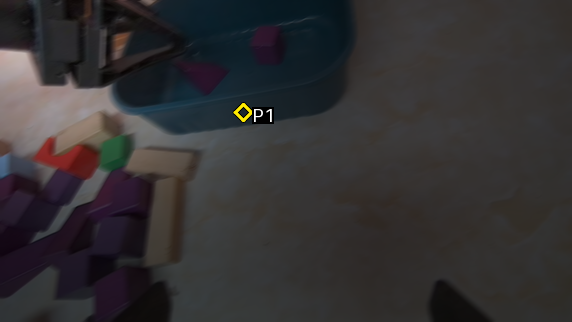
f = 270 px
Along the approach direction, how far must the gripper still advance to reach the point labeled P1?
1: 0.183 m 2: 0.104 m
1
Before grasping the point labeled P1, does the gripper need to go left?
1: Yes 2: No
1
